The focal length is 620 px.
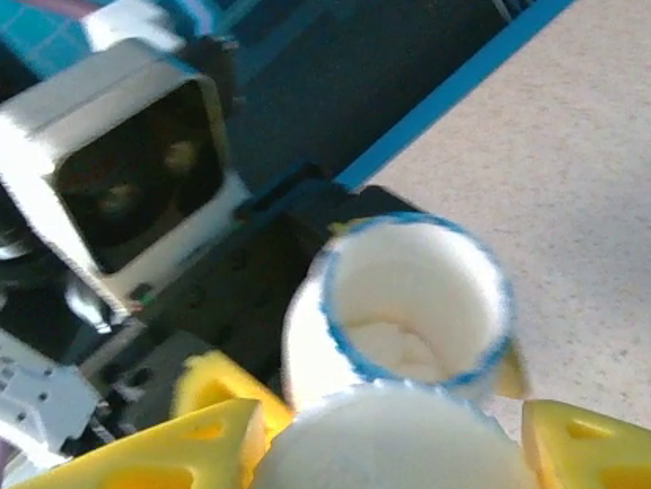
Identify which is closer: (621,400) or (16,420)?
(621,400)

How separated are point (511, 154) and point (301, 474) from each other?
22.23 inches

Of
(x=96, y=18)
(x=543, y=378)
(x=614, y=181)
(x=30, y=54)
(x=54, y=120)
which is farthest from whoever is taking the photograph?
(x=30, y=54)

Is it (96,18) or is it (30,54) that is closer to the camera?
(96,18)

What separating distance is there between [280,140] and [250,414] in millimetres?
708

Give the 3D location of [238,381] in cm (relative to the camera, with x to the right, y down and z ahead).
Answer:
(-2.0, 3.1, 14.8)

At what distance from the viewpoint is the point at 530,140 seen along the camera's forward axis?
1.943 ft

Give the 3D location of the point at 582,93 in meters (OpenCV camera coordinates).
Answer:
(0.256, -0.150, 0.583)

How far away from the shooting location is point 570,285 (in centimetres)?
46.1

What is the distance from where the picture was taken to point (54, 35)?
0.653 meters

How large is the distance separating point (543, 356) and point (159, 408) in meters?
0.353

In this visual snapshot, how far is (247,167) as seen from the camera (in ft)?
2.568

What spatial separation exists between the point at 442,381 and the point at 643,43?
59.6cm

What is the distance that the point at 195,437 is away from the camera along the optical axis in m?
0.081

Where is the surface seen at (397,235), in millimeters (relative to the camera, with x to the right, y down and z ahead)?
(13, -2, 112)

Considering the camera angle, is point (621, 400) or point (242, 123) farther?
point (242, 123)

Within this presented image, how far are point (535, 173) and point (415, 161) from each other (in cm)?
17.2

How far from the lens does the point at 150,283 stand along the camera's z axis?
0.177 metres

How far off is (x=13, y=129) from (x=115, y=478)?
8.3 centimetres

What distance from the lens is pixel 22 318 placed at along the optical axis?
274 mm

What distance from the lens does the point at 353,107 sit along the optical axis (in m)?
0.779

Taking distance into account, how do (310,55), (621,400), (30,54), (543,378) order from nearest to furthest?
(621,400)
(543,378)
(30,54)
(310,55)

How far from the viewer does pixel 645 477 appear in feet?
0.227
